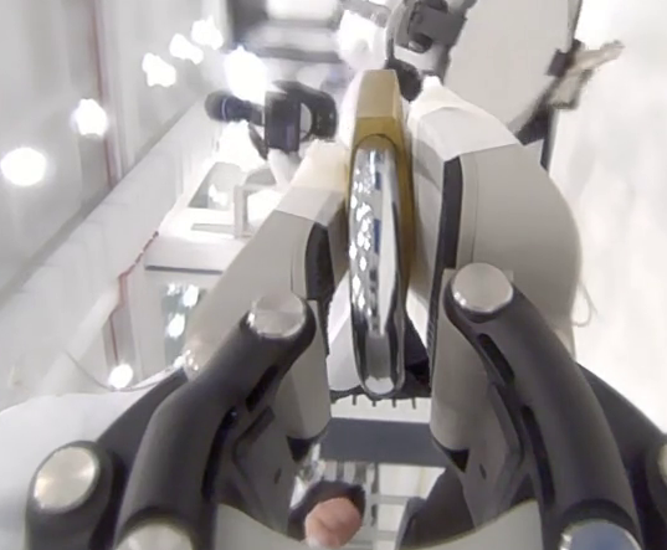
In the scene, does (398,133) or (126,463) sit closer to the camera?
(126,463)

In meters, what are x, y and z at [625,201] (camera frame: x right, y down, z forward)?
(0.196, -0.047, 0.382)

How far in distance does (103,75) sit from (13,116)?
935 mm

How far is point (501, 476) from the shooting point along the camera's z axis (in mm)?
84

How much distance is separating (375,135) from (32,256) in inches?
227.65

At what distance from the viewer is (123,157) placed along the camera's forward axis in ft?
19.29

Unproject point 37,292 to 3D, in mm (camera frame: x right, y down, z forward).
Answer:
(-2410, 127, 5183)

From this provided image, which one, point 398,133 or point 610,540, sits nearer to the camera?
point 610,540

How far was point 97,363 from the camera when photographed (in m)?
5.84

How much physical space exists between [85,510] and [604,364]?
0.41m

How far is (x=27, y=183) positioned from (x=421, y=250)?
5.58 m

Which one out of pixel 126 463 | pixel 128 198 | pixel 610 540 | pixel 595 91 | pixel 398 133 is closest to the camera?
pixel 610 540

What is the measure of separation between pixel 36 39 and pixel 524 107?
5469 millimetres

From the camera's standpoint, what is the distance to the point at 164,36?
5.71m

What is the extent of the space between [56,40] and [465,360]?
573.5 centimetres

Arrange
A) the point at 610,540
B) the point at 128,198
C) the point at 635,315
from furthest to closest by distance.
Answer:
the point at 128,198
the point at 635,315
the point at 610,540

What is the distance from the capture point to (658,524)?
70mm

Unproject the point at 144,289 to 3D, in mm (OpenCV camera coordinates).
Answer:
(-1851, 130, 6171)

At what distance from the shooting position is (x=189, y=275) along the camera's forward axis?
6239 mm

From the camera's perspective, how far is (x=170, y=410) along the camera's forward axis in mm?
82

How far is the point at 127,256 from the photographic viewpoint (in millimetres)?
5880

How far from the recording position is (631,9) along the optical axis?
0.36 meters
